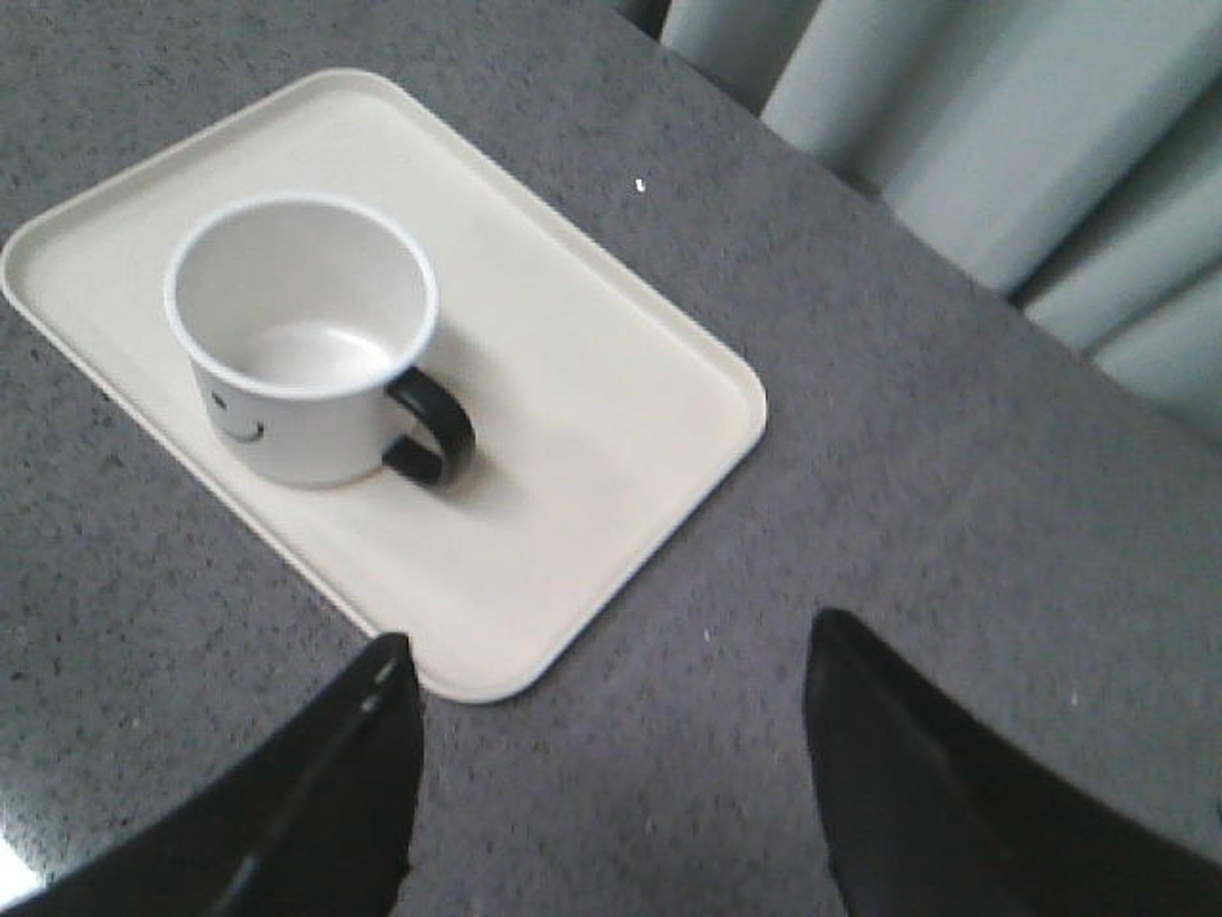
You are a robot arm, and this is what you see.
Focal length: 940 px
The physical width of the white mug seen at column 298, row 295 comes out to 8.5 cm.
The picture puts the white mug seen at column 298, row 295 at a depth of 41.2 cm.
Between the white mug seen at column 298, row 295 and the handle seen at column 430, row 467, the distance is 9.8 cm.
